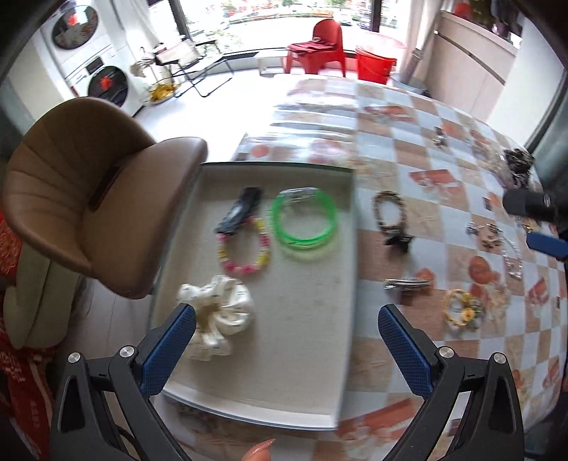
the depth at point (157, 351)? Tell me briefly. Point (157, 351) sits about 3 inches away.
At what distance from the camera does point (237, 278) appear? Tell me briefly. 10 inches.
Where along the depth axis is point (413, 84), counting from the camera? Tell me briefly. 47 inches from the camera.
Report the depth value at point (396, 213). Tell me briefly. The camera is 10 inches from point (396, 213).
